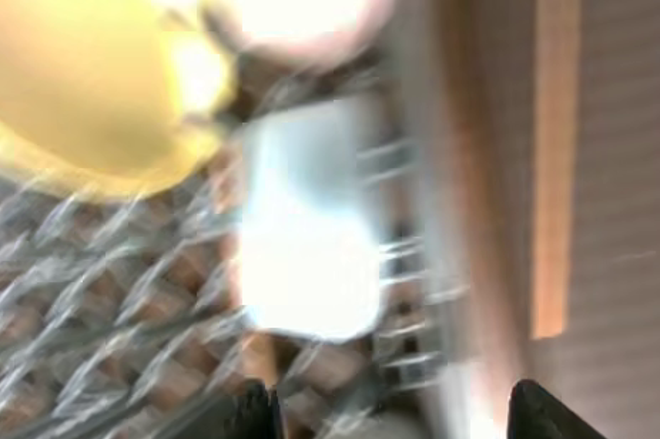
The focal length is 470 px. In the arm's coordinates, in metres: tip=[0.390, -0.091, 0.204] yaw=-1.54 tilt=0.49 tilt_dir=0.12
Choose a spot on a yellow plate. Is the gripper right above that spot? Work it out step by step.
Yellow plate: pixel (70, 76)
Going straight down, the gripper lands at: (396, 307)
Gap right in the image ≈ -0.166 m
Gap up in the image ≈ 0.123 m
Image right, in the arm's axes = (cos(yaw), sin(yaw)) = (cos(-1.54), sin(-1.54)) = (0.031, -1.000)
Image up, in the arm's axes = (-sin(yaw), cos(yaw)) = (1.000, 0.031)
Move = gap right * image right + gap up * image up = -0.166 * (0.031, -1.000) + 0.123 * (1.000, 0.031) = (0.118, 0.170) m
New position = tip + move = (0.390, -0.091) + (0.118, 0.170) = (0.508, 0.079) m
Length of the move = sqrt(0.118^2 + 0.170^2) = 0.207 m
Lined up (within 0.02 m)? 0.207 >= 0.02, so no
